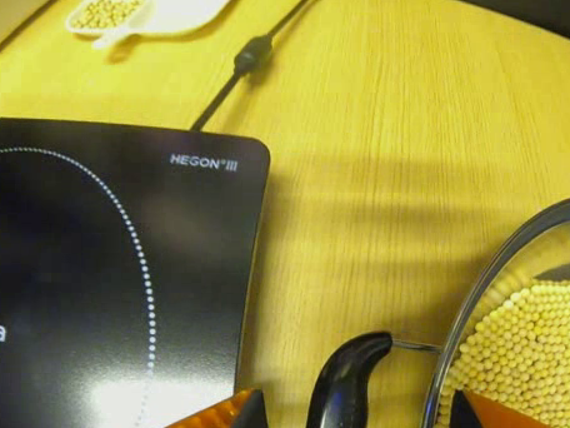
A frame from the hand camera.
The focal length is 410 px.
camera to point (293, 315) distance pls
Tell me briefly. From the lens, point (293, 315) is about 20.3 cm away.
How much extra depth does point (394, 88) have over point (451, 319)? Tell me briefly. From the viewpoint, point (394, 88) is farther than point (451, 319) by approximately 8.0 cm.
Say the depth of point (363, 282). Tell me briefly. Point (363, 282) is at a depth of 21.2 cm.
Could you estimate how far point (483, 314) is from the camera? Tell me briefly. From the viewpoint of this photo, point (483, 314) is 19.3 cm away.
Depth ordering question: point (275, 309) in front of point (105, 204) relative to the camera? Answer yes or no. No
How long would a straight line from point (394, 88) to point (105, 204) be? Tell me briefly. distance from point (394, 88) to point (105, 204) is roughly 22.3 cm
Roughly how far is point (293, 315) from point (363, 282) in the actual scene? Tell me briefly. The segment joining point (293, 315) and point (363, 282) has a length of 4.4 cm.
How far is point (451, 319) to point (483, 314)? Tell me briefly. The estimated distance from point (483, 314) to point (451, 319) is 1.9 cm.
